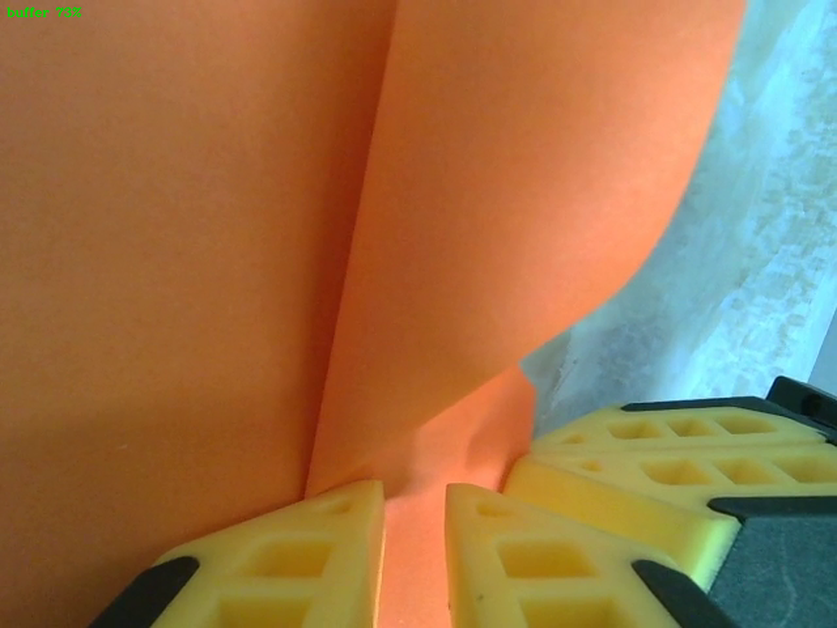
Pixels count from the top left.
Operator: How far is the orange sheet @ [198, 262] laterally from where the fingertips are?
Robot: left 0.026 meters
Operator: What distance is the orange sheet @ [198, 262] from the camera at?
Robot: around 0.062 meters
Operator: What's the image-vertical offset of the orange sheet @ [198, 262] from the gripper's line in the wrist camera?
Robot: up 0.051 meters
